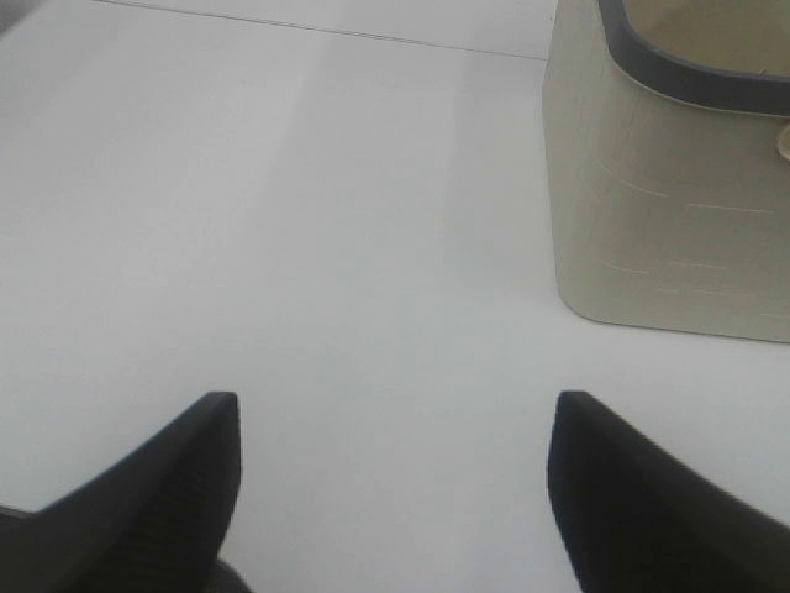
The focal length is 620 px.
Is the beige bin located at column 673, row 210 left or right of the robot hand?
Right
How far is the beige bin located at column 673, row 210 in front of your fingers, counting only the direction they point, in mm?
237 millimeters
